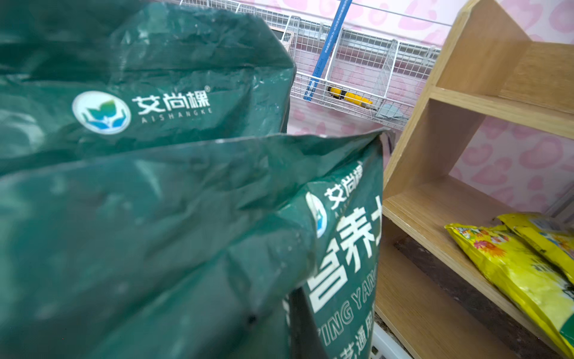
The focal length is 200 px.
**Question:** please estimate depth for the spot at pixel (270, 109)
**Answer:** 17.4 centimeters.

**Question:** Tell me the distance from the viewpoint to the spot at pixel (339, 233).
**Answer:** 11.2 centimeters.

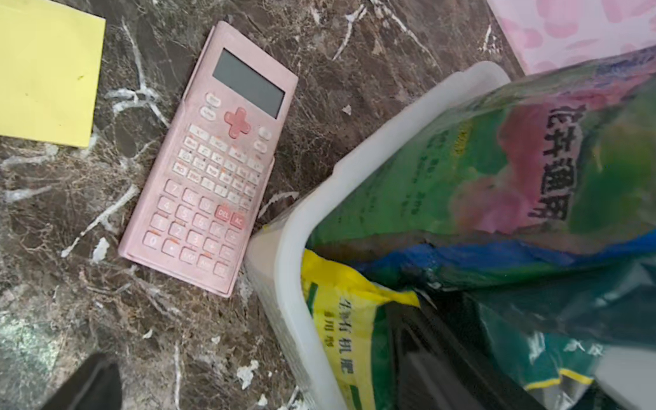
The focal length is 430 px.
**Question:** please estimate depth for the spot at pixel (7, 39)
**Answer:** 19.6 centimeters.

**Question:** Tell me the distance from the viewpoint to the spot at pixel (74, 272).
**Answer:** 23.3 centimeters.

